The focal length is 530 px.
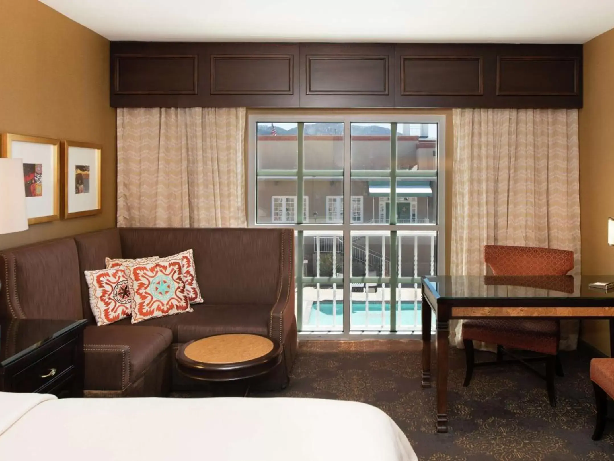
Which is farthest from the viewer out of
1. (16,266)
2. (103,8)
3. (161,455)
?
(103,8)

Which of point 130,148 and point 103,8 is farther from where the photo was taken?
point 130,148

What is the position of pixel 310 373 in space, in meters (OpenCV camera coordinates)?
(0.03, 1.02, 3.80)

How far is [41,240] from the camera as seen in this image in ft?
11.6

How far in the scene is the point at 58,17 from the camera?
366cm

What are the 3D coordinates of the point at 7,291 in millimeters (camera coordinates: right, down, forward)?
(-1543, 312, 2860)

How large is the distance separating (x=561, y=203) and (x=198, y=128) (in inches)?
119

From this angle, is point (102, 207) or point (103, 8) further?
point (102, 207)

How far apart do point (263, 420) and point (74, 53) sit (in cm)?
326

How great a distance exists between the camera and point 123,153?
4503mm

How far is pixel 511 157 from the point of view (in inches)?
169

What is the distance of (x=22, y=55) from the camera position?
10.8 feet

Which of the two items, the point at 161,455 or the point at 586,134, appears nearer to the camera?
the point at 161,455

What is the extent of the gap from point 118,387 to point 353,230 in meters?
2.39

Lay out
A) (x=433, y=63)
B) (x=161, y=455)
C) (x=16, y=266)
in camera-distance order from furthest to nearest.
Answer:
(x=433, y=63), (x=16, y=266), (x=161, y=455)

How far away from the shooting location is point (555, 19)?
356cm

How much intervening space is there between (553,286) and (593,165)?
58.9 inches

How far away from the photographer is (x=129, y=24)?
12.8 ft

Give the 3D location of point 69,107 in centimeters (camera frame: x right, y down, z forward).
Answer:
(-165, -85, 383)

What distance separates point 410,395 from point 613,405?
4.04 feet

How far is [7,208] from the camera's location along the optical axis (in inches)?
98.3

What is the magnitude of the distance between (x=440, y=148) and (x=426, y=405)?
2.24 m

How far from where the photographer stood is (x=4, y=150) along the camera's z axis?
3.11m
